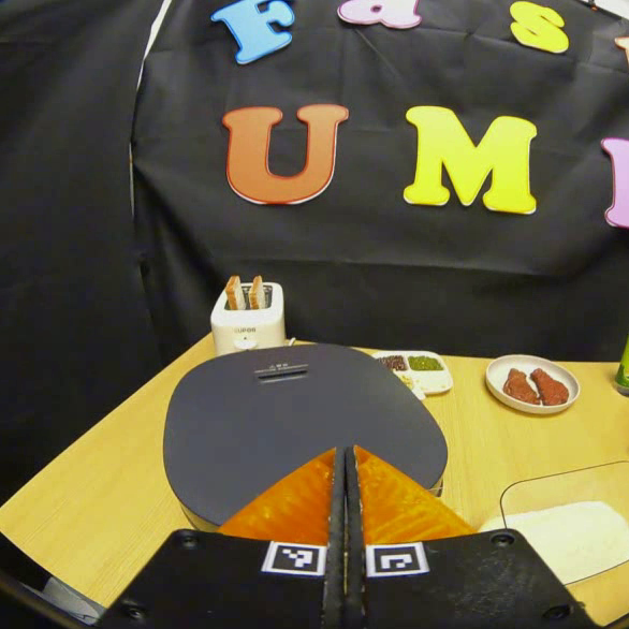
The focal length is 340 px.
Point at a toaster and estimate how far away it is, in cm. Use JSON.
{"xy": [248, 317], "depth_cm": 54.5}
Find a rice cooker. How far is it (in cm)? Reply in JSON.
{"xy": [302, 413], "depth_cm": 22.1}
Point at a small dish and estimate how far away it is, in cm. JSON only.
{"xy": [414, 363], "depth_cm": 70.2}
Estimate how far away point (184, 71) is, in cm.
64.7
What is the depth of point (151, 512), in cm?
28.1
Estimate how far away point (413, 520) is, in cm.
8.2
